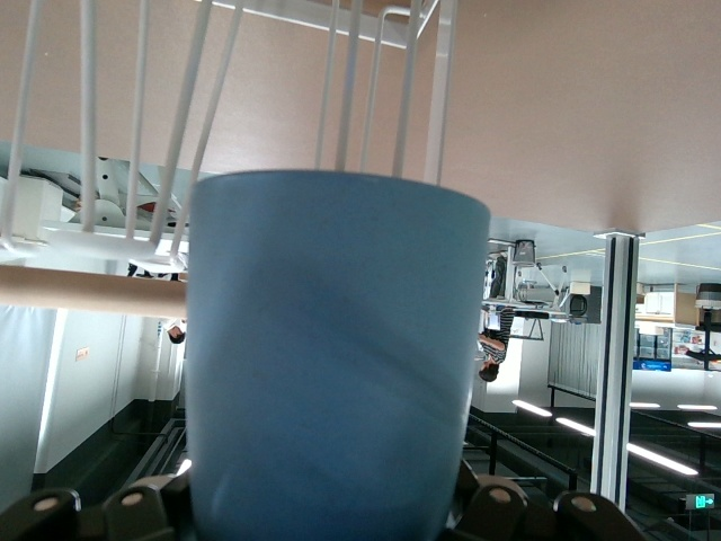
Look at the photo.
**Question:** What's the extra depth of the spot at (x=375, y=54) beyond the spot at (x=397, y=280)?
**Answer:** 16.5 cm.

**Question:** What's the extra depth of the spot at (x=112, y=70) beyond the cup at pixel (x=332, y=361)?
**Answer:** 23.6 cm.

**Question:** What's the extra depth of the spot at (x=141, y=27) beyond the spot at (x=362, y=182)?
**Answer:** 17.4 cm.

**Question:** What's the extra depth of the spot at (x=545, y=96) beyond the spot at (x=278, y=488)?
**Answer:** 22.5 cm.

